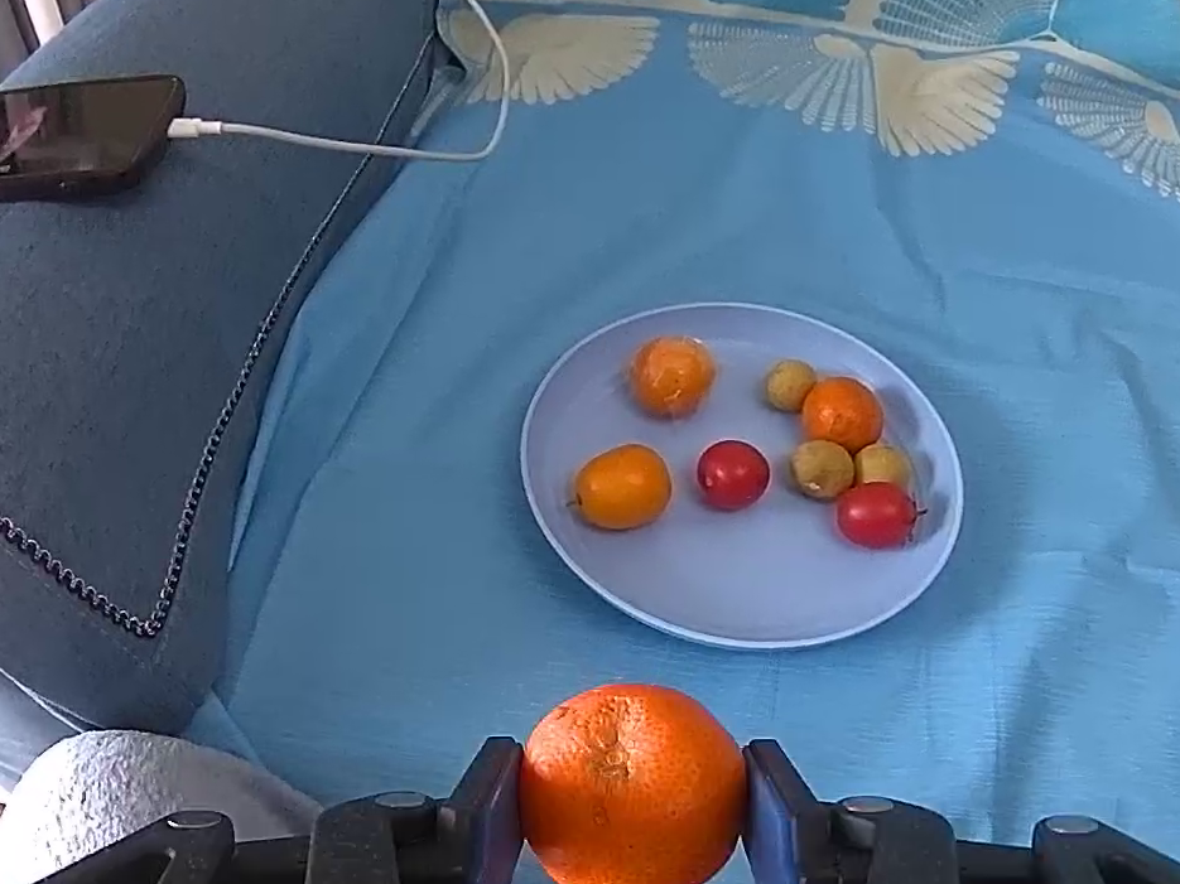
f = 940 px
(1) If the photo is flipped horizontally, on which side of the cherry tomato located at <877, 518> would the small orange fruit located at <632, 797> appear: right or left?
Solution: Right
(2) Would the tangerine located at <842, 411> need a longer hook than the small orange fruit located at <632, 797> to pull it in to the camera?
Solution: Yes
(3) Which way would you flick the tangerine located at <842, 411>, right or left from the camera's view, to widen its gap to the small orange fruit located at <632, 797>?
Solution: Right
